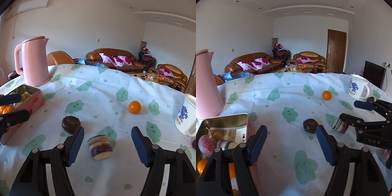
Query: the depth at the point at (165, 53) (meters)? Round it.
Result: 2.86
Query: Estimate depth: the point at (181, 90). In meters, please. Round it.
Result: 2.02
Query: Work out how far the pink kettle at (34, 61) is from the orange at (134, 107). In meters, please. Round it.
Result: 0.43
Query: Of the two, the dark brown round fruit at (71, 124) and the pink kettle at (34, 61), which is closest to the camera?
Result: dark brown round fruit
